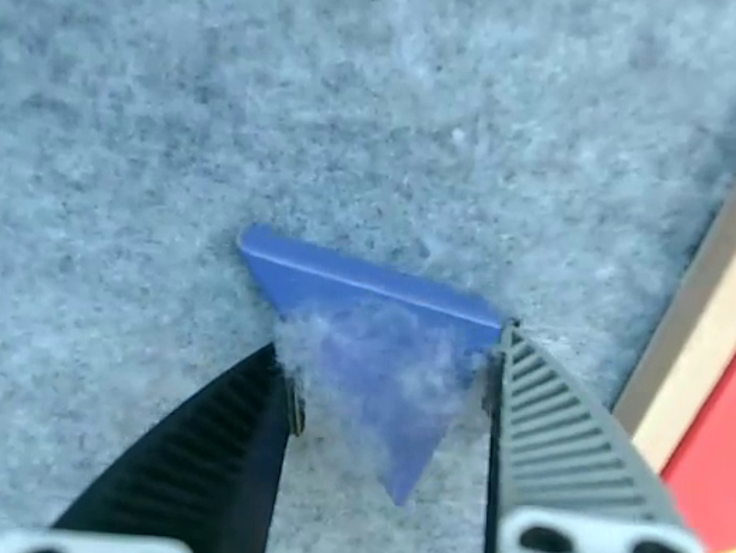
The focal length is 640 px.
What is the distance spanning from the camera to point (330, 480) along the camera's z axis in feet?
0.44

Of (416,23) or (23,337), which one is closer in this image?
(416,23)

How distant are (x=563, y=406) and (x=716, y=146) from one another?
0.152ft

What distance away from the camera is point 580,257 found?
109mm

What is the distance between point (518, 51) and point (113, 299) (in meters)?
0.08

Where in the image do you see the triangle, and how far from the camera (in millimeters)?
[374,320], 106 millimeters

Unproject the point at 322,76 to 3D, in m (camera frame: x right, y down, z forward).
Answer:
(-0.007, -0.030, 0.093)

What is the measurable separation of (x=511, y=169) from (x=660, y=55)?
2.6cm

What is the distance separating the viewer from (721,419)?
0.12 metres

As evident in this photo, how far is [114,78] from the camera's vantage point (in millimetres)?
93

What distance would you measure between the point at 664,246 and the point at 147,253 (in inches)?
3.42

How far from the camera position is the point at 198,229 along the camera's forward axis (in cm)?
10.5

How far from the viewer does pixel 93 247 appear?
0.348 feet

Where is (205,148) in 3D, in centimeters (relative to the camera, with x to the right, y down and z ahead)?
(-2.6, -2.0, 9.8)

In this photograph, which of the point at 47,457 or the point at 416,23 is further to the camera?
the point at 47,457

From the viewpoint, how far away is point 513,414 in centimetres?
9.9

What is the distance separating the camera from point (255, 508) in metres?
0.10
